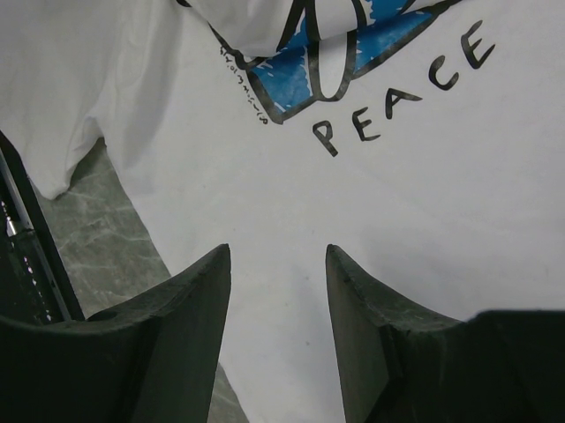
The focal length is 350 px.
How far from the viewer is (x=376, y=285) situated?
0.316 ft

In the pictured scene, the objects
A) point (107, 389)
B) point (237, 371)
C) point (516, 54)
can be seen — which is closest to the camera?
point (107, 389)

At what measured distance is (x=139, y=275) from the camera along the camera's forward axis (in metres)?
0.314

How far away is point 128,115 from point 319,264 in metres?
0.197

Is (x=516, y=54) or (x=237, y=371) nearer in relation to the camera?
(x=516, y=54)

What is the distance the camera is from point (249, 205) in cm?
28.1

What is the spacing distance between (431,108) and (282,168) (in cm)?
11.6

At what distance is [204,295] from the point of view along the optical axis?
10.4cm

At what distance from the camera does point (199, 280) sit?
0.332 ft

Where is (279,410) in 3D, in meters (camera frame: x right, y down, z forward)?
(-0.008, 0.166, 0.285)

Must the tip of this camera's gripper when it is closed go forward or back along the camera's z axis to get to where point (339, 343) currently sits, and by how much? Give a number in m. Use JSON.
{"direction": "back", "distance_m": 0.039}

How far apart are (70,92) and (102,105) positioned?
0.195 feet

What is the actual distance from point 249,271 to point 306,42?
18.0cm

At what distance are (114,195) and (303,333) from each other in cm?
20.8

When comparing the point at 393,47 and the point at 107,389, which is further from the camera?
the point at 393,47

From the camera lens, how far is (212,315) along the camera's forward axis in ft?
0.376

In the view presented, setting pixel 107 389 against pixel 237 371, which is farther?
pixel 237 371

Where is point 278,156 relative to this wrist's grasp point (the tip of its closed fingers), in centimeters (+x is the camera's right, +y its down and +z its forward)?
(-0.3, -6.0, 12.3)

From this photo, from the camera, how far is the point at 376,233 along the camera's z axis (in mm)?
257

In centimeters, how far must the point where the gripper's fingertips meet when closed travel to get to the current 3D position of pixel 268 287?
13.9

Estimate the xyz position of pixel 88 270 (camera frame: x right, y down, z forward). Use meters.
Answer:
(-0.191, 0.059, 0.328)

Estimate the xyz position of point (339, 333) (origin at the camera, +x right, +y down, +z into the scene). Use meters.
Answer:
(0.016, 0.039, 0.109)

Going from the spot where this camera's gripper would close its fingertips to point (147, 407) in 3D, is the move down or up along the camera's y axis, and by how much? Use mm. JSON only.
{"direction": "down", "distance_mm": 21}

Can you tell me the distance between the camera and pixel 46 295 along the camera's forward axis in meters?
0.343

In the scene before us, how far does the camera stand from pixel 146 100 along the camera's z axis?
286mm

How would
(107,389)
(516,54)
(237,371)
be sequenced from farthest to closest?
1. (237,371)
2. (516,54)
3. (107,389)

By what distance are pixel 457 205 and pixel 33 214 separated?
389 mm
